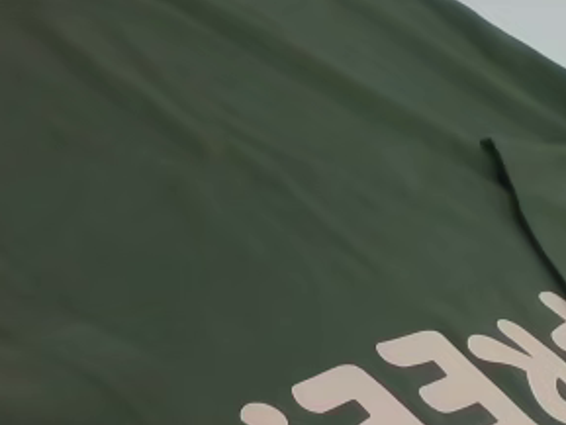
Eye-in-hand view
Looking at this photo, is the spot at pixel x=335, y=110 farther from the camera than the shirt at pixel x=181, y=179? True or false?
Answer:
true
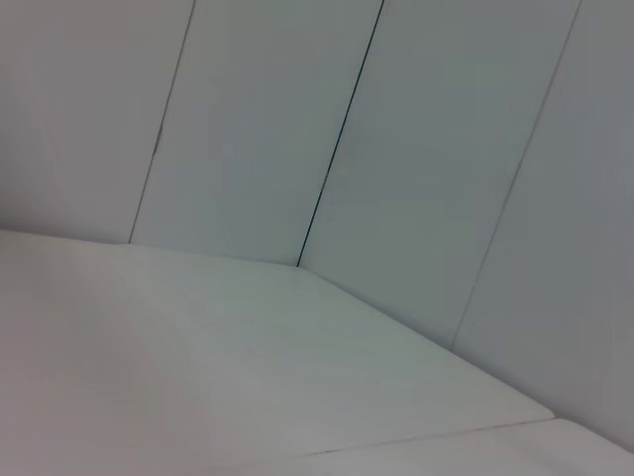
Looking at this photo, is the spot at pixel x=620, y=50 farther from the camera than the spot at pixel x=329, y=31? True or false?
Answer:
false
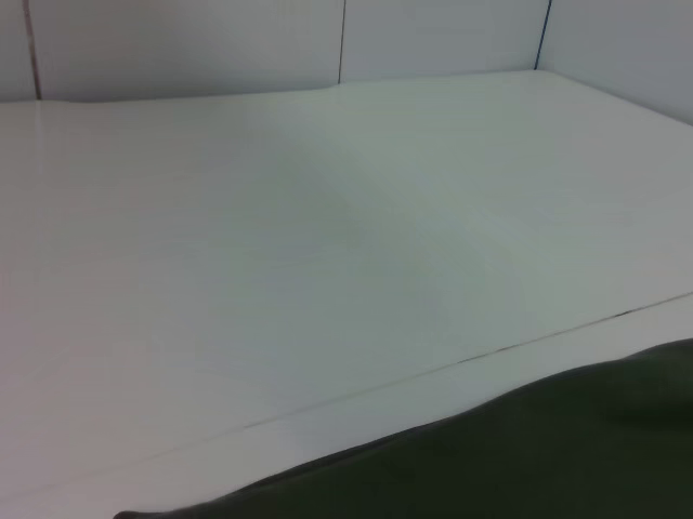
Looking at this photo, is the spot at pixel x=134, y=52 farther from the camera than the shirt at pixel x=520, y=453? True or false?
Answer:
true
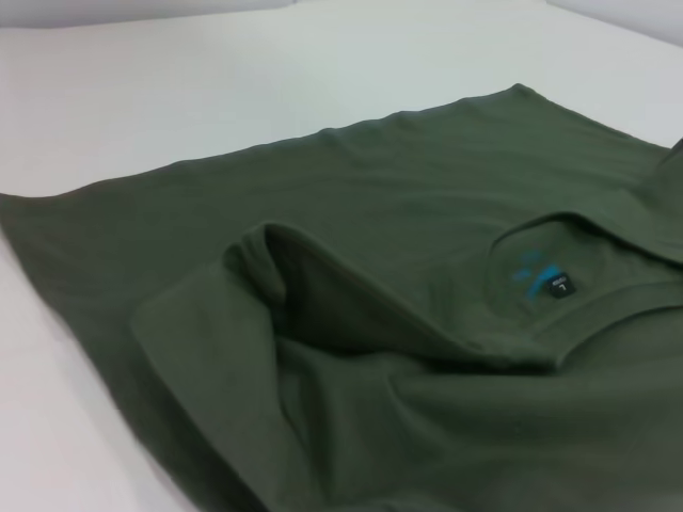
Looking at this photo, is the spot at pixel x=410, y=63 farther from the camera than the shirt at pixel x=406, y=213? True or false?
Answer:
true
